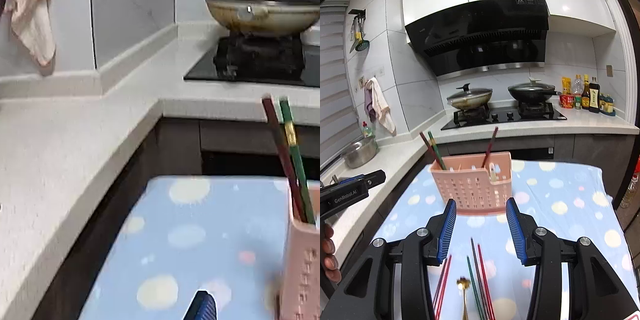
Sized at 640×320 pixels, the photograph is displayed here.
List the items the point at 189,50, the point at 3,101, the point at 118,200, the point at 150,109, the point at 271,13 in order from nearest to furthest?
1. the point at 118,200
2. the point at 150,109
3. the point at 271,13
4. the point at 3,101
5. the point at 189,50

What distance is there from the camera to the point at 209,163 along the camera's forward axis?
82.2 centimetres

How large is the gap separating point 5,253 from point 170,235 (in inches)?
8.28

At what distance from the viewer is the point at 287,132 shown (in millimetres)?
288

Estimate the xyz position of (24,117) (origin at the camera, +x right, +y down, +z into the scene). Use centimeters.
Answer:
(-29.3, -9.1, 75.7)

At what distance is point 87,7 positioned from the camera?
0.722 metres

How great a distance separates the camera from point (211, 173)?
32.85 inches

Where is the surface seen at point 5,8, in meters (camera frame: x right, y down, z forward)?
(-0.355, -0.320, 0.719)

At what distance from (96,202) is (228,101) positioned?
1.113 ft

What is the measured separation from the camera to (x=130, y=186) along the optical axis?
2.081ft

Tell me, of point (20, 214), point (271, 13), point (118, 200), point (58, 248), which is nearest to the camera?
point (58, 248)

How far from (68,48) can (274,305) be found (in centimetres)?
65.6

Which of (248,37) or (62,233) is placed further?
(248,37)

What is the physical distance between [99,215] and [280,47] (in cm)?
66.9

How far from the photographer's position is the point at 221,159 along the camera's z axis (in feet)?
2.651

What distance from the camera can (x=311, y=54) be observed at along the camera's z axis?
3.274ft

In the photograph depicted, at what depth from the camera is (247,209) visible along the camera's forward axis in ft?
1.625

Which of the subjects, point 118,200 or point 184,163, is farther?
point 184,163

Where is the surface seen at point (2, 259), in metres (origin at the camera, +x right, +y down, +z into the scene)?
(-0.186, 0.103, 0.392)

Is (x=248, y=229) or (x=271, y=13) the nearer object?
(x=248, y=229)

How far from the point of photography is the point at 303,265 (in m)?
0.276

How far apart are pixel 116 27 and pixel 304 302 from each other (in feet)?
2.437

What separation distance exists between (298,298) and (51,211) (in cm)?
31.0
